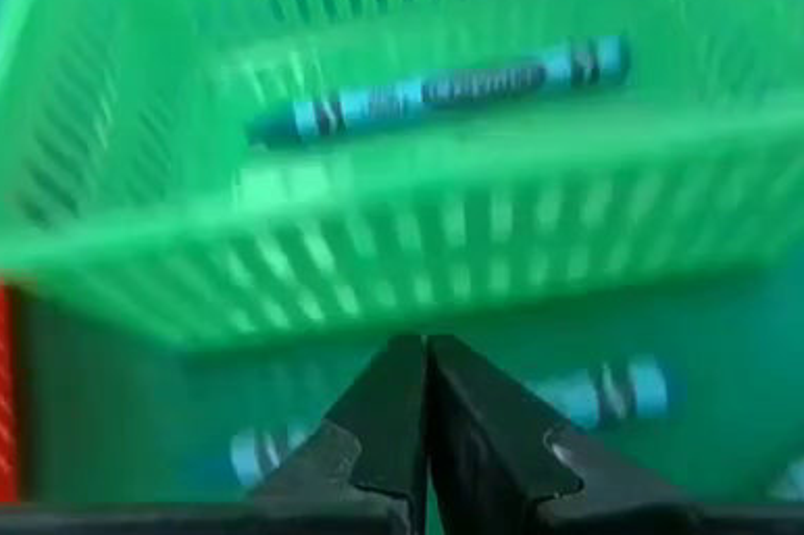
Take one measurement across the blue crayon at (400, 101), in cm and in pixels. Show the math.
Physical size ≈ 9.7 cm
Edge pixels: (251, 131), (629, 56)
Apparent size = √((629 − 251)² + (131 − 56)²) = 385 px
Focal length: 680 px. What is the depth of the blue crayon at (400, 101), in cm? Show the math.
Depth = focal length × physical size / apparent size = 680 × 9.7 / 385 = 17.1 cm
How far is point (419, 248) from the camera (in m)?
0.11
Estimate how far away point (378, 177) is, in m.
0.10
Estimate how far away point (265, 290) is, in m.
0.12
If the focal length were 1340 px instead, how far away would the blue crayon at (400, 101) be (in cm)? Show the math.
Depth = focal length × physical size / apparent size = 1340 × 9.7 / 385 = 33.8 cm
